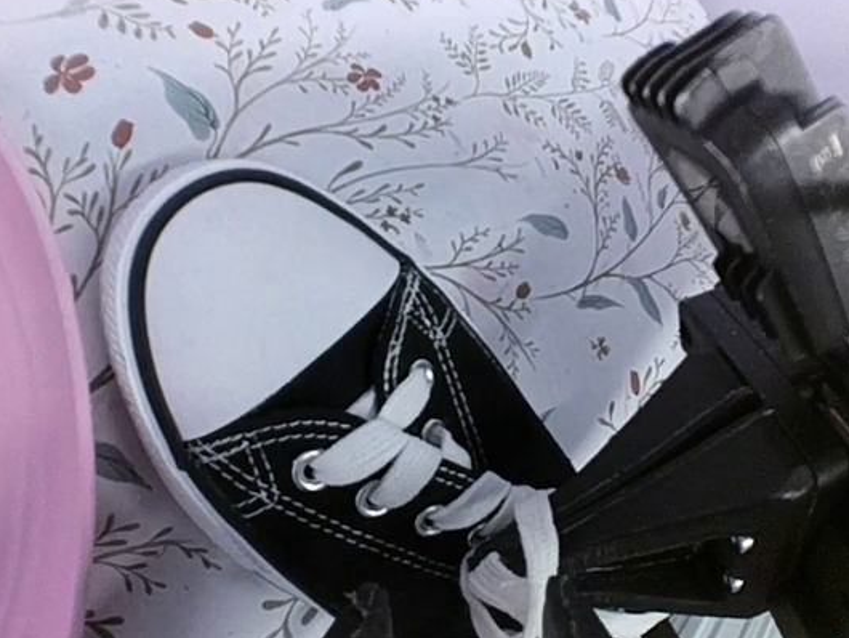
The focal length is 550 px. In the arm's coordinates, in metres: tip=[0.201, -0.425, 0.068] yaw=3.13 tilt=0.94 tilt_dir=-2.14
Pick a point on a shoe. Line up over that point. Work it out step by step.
Shoe: pixel (327, 417)
Going straight down, the gripper lands at: (391, 584)
Error right in the picture ≈ -0.021 m
Error up in the picture ≈ 0.037 m
Picture right, in the arm's axes = (cos(yaw), sin(yaw)) = (cos(3.13), sin(3.13)) = (-1.000, 0.012)
Picture up, in the arm's axes = (-sin(yaw), cos(yaw)) = (-0.012, -1.000)
Move = error right · picture right + error up · picture up = -0.021 · (-1.000, 0.012) + 0.037 · (-0.012, -1.000) = (0.021, -0.037) m
Target = tip + move = (0.201, -0.425) + (0.021, -0.037) = (0.222, -0.462) m
Length of the move = √(0.021² + (-0.037)²) = 0.043 m
Already lined up (within 0.02 m)? 0.043 ≥ 0.02, so no
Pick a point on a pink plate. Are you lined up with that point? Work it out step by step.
Pink plate: pixel (24, 396)
Going straight down, the gripper lands at: (391, 584)
Error right in the picture ≈ -0.087 m
Error up in the picture ≈ 0.036 m
Picture right, in the arm's axes = (cos(yaw), sin(yaw)) = (cos(3.13), sin(3.13)) = (-1.000, 0.012)
Picture up, in the arm's axes = (-sin(yaw), cos(yaw)) = (-0.012, -1.000)
Move = error right · picture right + error up · picture up = -0.087 · (-1.000, 0.012) + 0.036 · (-0.012, -1.000) = (0.087, -0.037) m
Target = tip + move = (0.201, -0.425) + (0.087, -0.037) = (0.288, -0.462) m
Length of the move = √(0.087² + (-0.037)²) = 0.095 m
Lined up (within 0.02 m)? 0.095 ≥ 0.02, so no
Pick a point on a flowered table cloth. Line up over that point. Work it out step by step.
Flowered table cloth: pixel (436, 87)
Going straight down, the gripper lands at: (391, 584)
Error right in the picture ≈ 0.025 m
Error up in the picture ≈ 0.175 m
Picture right, in the arm's axes = (cos(yaw), sin(yaw)) = (cos(3.13), sin(3.13)) = (-1.000, 0.012)
Picture up, in the arm's axes = (-sin(yaw), cos(yaw)) = (-0.012, -1.000)
Move = error right · picture right + error up · picture up = 0.025 · (-1.000, 0.012) + 0.175 · (-0.012, -1.000) = (-0.027, -0.175) m
Target = tip + move = (0.201, -0.425) + (-0.027, -0.175) = (0.174, -0.600) m
Length of the move = √((-0.027)² + (-0.175)²) = 0.177 m
Already lined up (within 0.02 m)? 0.177 ≥ 0.02, so no
